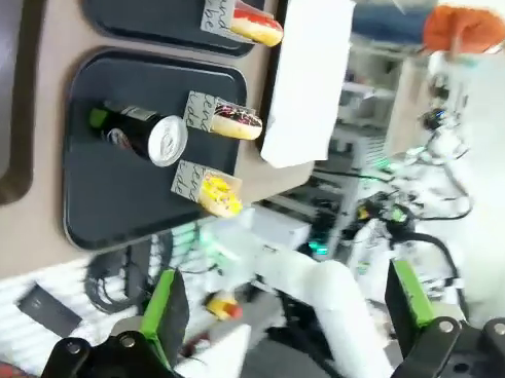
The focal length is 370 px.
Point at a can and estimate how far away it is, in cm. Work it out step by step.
Pixel: (157, 137)
Opposite edges: (132, 151), (142, 109)
Size in the image = √((142 - 132)² + (151 - 109)²) = 43 px
Actual size ≈ 4.5 cm
Depth = focal length × actual size / size in the image = 370 × 4.5 / 43 = 38.7 cm
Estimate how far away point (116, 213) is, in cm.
48.5
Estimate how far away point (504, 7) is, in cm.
334.6
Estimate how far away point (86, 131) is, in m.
0.404
